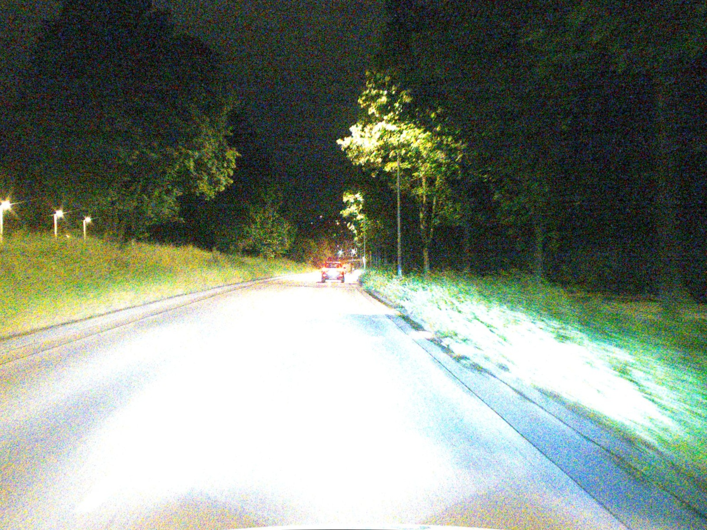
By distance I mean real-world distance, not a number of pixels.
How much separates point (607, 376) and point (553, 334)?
1.87 metres

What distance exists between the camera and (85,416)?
6849 millimetres

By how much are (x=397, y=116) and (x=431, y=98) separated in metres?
1.22

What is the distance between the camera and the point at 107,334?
14.0 metres

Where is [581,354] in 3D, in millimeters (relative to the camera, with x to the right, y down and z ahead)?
(2234, 839, 7044)

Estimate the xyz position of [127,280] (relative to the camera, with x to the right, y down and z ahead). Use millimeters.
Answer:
(-6247, 402, 19578)

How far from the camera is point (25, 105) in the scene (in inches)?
1043

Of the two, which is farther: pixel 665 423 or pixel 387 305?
pixel 387 305

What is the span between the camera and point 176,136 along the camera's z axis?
2580 centimetres

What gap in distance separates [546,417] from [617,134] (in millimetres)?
15834

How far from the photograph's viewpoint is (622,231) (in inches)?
968

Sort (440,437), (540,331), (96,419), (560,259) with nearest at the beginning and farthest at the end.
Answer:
(440,437) → (96,419) → (540,331) → (560,259)

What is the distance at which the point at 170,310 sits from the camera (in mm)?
20975

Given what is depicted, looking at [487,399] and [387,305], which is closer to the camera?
[487,399]

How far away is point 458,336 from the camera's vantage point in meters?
12.2

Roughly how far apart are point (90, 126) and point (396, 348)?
1691 centimetres

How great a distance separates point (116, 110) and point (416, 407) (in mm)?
20829

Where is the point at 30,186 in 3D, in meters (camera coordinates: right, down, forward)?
(-25.36, -5.91, 55.40)

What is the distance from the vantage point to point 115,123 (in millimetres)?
24784

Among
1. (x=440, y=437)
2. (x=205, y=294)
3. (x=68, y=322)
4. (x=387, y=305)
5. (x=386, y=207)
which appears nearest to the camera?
(x=440, y=437)

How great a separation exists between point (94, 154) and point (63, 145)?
6.29 ft

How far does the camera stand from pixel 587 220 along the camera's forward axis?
26705mm
